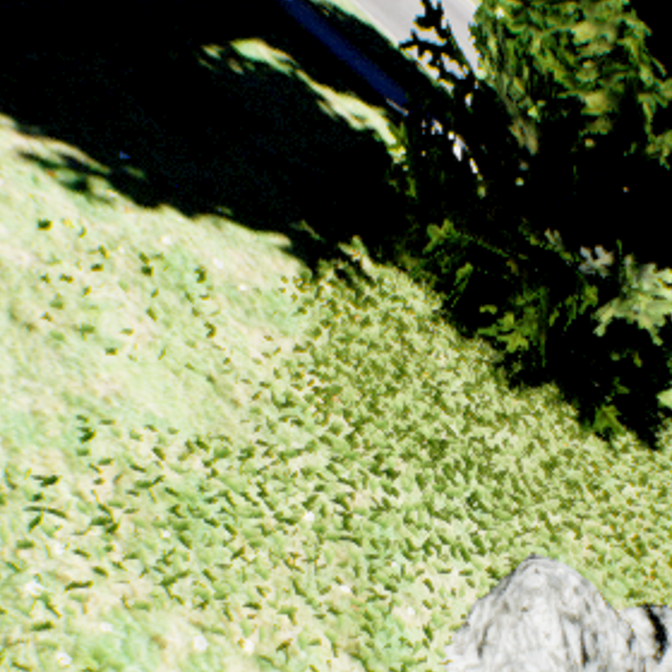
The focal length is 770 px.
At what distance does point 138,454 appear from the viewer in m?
4.99

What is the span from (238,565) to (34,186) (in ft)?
11.2

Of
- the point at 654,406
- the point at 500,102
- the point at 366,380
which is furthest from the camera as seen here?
the point at 654,406

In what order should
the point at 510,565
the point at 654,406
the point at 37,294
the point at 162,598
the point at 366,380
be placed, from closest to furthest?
the point at 162,598, the point at 37,294, the point at 510,565, the point at 366,380, the point at 654,406

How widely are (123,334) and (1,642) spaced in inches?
98.5

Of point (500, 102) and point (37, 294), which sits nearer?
point (37, 294)

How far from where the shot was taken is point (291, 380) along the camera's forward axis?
6.38 meters

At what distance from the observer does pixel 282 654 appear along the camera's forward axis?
4.36 metres

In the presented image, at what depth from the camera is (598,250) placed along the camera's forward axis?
7993 mm

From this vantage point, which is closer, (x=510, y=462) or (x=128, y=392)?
(x=128, y=392)

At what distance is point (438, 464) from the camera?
6.60m

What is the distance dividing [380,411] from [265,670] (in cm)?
280

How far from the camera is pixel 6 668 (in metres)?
3.61

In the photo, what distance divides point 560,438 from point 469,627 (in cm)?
345

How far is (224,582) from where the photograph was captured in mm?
4511

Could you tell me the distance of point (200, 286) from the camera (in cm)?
666

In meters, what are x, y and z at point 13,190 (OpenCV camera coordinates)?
(-2.27, -0.95, 6.31)

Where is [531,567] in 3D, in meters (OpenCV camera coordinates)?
(1.43, 1.70, 5.30)

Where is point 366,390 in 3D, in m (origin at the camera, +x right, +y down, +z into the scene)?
(0.28, 0.51, 6.77)

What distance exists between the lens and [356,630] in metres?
4.75

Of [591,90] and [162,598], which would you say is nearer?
[162,598]

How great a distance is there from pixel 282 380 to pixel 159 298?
3.54 ft

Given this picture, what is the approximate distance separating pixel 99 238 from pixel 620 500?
5513 mm
